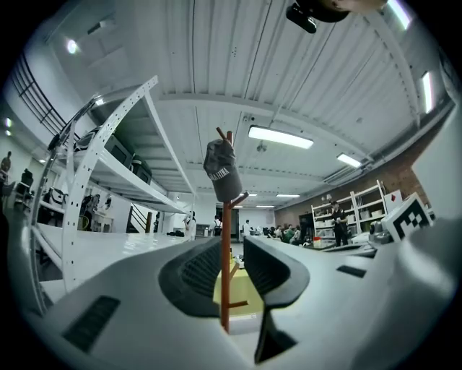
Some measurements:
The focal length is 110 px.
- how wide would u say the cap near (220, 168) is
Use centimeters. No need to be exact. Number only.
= 10
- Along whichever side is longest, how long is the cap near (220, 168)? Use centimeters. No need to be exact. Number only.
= 24
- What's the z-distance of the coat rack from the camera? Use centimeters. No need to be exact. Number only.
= 40
